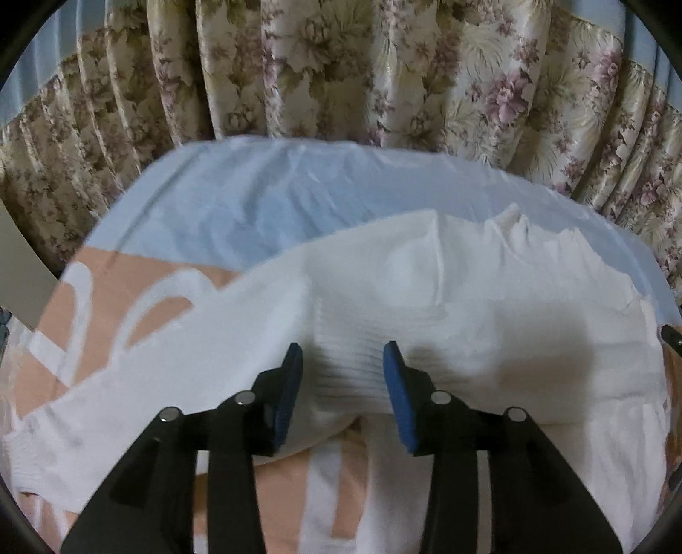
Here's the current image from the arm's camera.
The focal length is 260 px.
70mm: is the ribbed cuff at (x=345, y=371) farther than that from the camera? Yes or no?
yes
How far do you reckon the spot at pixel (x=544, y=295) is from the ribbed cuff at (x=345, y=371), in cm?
Looks like 18.1cm.
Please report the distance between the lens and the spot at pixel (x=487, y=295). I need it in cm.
I'd say 17.2cm.
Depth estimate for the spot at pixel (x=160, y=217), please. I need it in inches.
It's about 8.4in away.
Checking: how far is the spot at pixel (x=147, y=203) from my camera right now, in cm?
Roughly 22.5cm.
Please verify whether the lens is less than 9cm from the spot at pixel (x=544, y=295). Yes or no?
no
